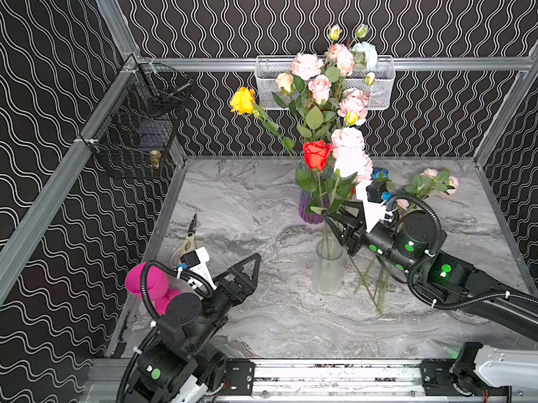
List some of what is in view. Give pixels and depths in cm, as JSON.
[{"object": "yellow rose stem", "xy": [242, 98], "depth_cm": 77.7}, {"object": "cream rose stem", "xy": [285, 81], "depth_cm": 81.0}, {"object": "brass padlock", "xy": [155, 154], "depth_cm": 83.0}]
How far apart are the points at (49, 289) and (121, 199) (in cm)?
31.2
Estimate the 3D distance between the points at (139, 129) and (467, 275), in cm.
91.9
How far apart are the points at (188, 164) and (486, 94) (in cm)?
110.1
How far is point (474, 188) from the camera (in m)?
1.138
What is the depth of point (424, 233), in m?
0.494
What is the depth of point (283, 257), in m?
0.961
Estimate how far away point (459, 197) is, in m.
1.102
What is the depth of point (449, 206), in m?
1.086
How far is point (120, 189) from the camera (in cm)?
89.0
